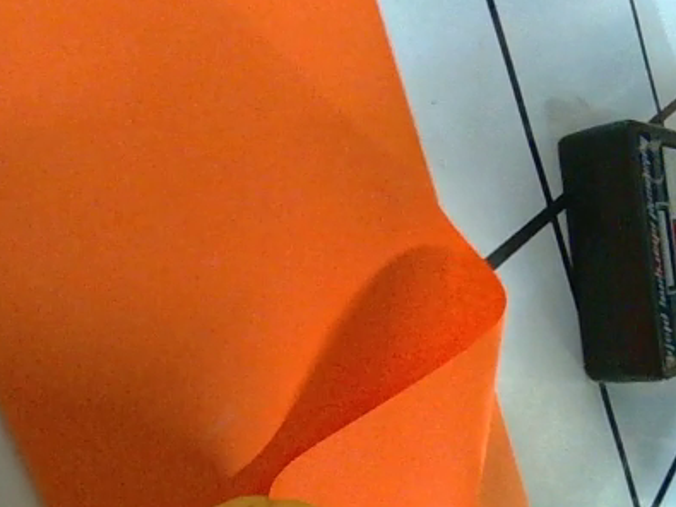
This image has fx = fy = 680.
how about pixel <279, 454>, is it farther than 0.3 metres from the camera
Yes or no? no
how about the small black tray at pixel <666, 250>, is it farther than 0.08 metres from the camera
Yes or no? yes
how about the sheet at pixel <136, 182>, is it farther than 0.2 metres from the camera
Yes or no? no
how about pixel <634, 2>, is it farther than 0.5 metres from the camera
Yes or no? no
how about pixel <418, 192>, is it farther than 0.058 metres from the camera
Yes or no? yes
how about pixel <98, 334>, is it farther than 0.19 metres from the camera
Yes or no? no
